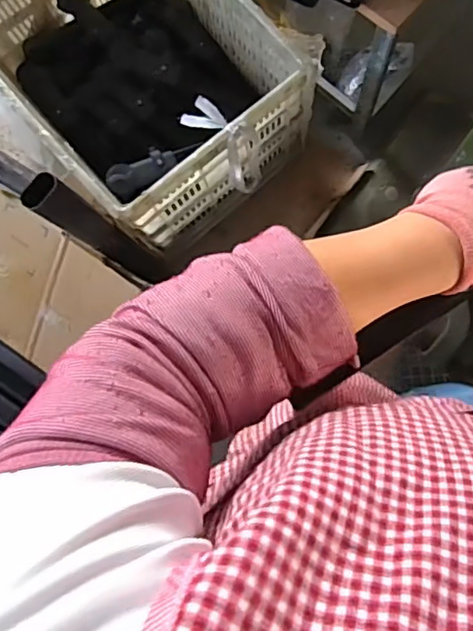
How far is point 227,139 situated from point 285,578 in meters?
0.92

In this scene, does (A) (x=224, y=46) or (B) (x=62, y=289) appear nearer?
(B) (x=62, y=289)

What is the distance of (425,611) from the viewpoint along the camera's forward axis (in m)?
0.19

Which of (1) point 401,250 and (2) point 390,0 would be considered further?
(2) point 390,0

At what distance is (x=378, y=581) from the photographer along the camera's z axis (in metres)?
0.20

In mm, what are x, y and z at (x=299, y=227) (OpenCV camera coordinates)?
(163, -232, 1426)

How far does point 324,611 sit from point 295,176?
4.212 ft

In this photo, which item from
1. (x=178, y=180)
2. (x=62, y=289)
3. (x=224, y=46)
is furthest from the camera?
(x=224, y=46)

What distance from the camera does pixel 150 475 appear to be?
24.7 cm

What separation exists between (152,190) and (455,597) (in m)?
0.92

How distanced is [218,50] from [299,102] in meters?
0.33

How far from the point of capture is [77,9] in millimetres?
1307

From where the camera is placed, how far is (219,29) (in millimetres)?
1254

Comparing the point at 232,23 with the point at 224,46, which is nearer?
the point at 232,23

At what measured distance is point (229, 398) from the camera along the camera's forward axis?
30.1cm

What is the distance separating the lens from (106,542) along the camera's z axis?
21.3cm

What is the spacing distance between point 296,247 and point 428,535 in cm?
15.6

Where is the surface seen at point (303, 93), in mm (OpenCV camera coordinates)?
(140, -472, 1128)

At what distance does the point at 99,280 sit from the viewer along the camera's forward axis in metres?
0.91

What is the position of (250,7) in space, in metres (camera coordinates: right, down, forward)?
(0.025, -0.617, 1.043)

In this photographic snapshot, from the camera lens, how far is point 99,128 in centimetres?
133.4

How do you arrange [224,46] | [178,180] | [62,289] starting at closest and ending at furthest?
[62,289] → [178,180] → [224,46]

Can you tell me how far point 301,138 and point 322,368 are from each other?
112.6 cm
